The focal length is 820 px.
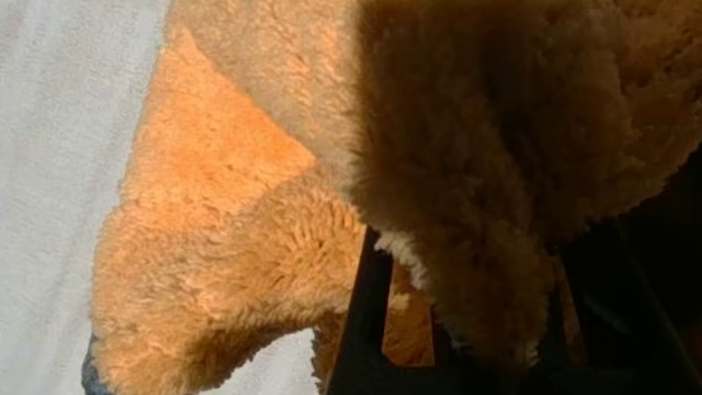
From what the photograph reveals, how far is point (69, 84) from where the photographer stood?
0.200 metres

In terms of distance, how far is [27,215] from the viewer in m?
0.208

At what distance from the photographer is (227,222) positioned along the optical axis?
0.125 metres

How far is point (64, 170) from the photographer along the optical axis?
0.203 m

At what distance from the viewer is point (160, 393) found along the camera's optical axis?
5.02 inches

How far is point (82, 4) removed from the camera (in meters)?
0.196

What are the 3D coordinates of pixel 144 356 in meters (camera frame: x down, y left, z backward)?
(0.023, 0.030, -0.125)

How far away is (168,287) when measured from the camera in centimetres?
12.4

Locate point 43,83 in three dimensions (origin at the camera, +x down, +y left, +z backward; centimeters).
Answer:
(-2.8, 7.3, -20.1)

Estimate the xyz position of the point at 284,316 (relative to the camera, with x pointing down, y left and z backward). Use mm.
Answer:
(18, 10, -125)

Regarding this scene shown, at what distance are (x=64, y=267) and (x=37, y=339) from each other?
2.1cm

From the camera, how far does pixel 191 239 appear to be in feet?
0.416

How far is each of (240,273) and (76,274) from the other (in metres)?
0.099

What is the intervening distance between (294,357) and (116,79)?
0.253 ft

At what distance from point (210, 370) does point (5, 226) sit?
0.343 feet

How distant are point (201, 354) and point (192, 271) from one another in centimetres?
1.3

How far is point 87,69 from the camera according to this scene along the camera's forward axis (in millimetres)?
198
